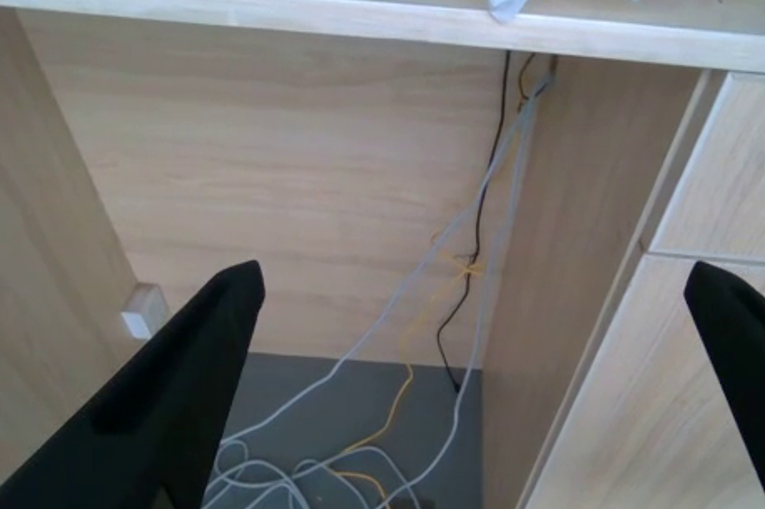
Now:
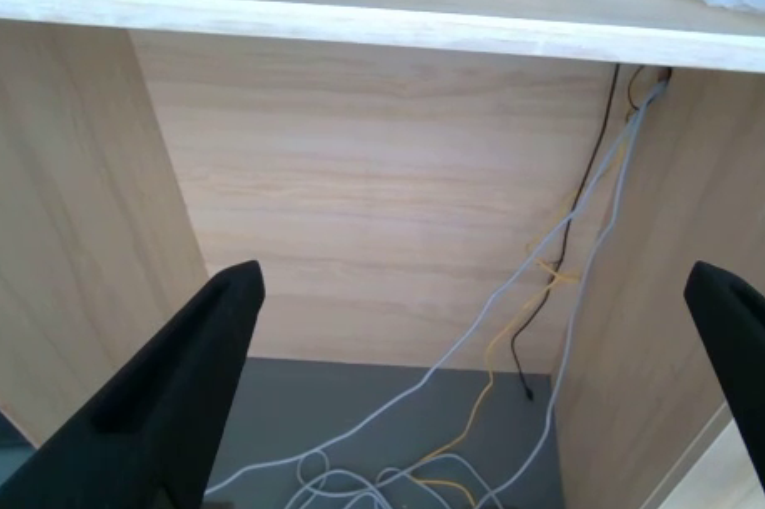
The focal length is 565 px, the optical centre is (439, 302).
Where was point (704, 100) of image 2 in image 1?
[572, 90]
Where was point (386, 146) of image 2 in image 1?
[289, 134]
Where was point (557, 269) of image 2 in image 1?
[472, 262]
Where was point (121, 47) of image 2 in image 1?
[7, 28]
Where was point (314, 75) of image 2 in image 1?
[209, 61]
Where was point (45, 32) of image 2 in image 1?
out of view
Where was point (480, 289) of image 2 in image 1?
[401, 282]
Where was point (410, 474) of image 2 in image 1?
[328, 466]
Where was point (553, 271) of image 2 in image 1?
[465, 263]
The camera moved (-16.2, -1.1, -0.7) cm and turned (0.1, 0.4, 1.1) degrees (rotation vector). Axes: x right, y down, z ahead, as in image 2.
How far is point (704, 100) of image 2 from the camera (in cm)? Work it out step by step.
In image 1: (572, 90)
Lens distortion: small
Corrected for the turn = (572, 90) rotated by (-0.1, -0.4, -1.1) degrees = (564, 89)
Disparity in x = 564 − 704 = -140 px
Pixels from centre = 564 − 439 = 125 px
Depth = (focal length × move right − pixels from centre × move ahead) ÷ disparity = (565 × (-16.2) − 125 × (-0.7)) ÷ (-140) = (-9153 − (-87.5)) ÷ (-140) = -9065.5 ÷ (-140) = 64.8 cm
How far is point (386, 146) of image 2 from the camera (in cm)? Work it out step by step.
In image 1: (289, 134)
Lens distortion: small
Corrected for the turn = (289, 134) rotated by (-0.1, -0.4, -1.1) degrees = (282, 138)
Disparity in x = 282 − 386 = -104 px
Pixels from centre = 282 − 439 = -157 px
Depth = (focal length × move right − pixels from centre × move ahead) ÷ disparity = (565 × (-16.2) − (-157) × (-0.7)) ÷ (-104) = (-9153 − 109.9) ÷ (-104) = -9262.9 ÷ (-104) = 89.1 cm
